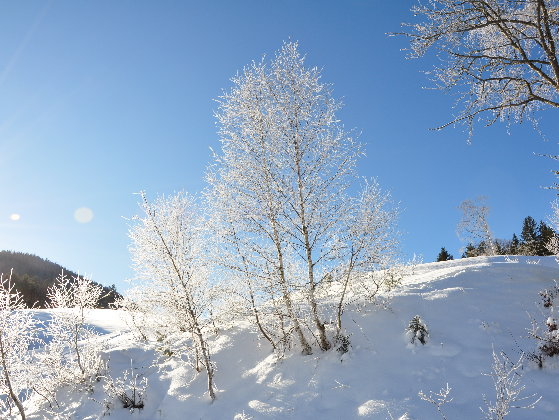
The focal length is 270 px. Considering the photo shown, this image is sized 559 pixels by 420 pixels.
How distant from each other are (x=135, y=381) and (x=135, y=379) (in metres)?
0.12

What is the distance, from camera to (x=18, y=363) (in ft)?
25.7

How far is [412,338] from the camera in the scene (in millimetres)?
5356

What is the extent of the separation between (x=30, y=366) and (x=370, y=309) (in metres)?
9.07

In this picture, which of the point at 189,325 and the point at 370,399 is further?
the point at 189,325

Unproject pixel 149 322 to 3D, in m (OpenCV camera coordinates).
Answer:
(-4.01, 3.48, 8.63)

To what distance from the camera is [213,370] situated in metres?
6.74

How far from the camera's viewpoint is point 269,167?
20.3 feet

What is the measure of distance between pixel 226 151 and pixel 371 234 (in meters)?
3.77

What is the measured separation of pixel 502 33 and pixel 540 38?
112 cm

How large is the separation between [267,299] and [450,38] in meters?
7.92

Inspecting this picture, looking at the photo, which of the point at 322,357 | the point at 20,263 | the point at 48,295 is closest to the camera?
the point at 322,357

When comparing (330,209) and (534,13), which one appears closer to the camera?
(330,209)

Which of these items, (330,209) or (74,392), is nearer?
(330,209)

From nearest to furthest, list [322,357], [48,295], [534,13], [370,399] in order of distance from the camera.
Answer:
1. [370,399]
2. [322,357]
3. [534,13]
4. [48,295]

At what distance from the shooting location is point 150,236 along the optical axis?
6535 mm

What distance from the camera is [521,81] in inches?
287

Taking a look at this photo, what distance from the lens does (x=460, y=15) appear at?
6.56m

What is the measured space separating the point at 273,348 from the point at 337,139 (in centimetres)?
531

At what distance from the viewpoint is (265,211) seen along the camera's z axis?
604cm

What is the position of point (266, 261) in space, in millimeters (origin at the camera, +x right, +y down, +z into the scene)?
(-261, 1121, 5961)

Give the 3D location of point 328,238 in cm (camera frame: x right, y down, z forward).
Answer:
(107, 63, 587)

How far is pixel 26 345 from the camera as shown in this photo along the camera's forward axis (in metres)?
7.59
